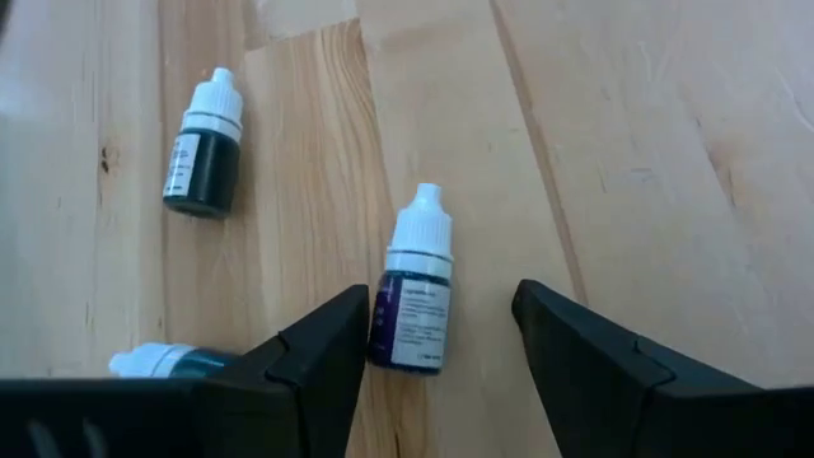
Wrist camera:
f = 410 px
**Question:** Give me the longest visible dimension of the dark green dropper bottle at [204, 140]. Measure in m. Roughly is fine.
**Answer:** 0.04 metres.

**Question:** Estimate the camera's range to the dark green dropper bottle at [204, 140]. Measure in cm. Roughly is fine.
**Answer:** 11 centimetres.

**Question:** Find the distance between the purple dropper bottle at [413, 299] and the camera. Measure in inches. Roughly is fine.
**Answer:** 4 inches.

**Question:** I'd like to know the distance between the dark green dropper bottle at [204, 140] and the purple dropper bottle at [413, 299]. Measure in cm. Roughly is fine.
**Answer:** 7 centimetres.

